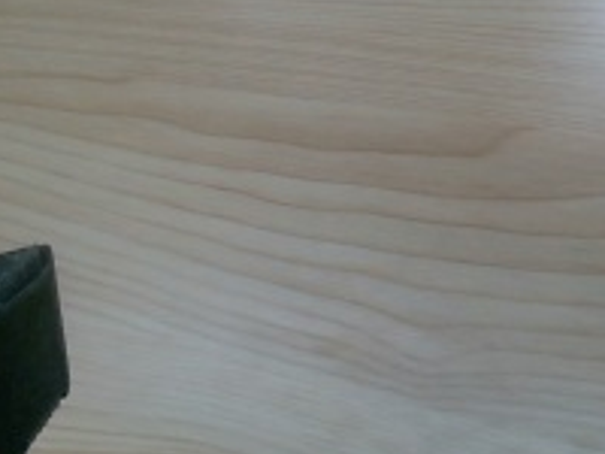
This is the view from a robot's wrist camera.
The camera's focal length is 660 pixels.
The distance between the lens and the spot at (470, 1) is 21.9 cm.
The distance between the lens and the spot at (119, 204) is 20.2 cm.
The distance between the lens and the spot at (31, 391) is 8.1 cm.
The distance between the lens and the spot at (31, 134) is 22.9 cm.
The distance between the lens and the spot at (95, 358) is 17.3 cm.
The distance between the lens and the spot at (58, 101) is 23.6 cm.
